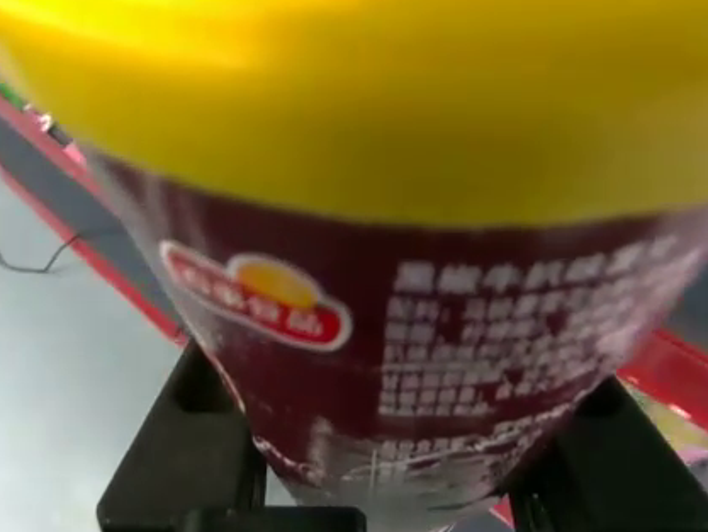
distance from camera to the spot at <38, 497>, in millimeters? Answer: About 1175 millimeters
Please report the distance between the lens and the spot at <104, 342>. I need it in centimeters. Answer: About 134.9 centimeters
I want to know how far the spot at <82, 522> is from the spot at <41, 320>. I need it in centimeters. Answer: About 53.1 centimeters
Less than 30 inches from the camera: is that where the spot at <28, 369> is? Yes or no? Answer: No
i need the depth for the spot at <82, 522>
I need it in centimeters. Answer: About 114.1 centimeters
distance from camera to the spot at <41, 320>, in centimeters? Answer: About 140.1 centimeters
